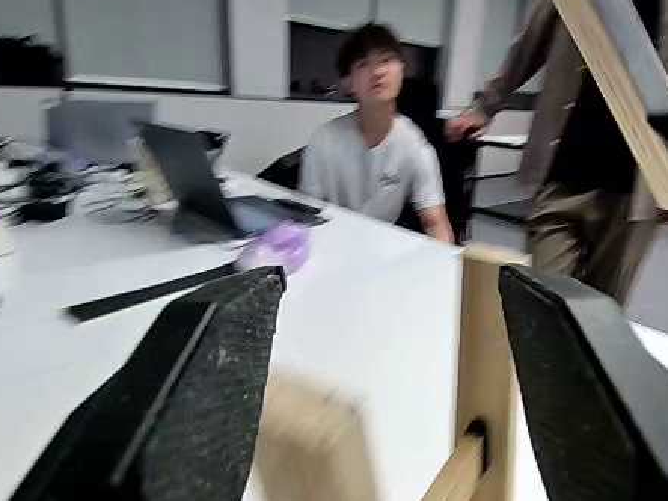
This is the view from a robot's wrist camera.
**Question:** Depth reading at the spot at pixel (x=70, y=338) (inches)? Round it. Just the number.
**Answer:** 23

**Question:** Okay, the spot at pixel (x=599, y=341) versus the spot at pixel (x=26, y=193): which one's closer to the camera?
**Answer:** spot at pixel (x=599, y=341)

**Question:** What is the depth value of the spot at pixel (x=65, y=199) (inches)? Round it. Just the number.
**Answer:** 44

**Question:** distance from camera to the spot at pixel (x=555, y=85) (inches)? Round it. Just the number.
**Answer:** 42

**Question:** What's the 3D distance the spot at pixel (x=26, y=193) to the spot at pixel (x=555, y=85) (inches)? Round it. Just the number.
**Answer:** 50

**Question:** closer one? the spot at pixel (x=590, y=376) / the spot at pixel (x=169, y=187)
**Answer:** spot at pixel (x=590, y=376)

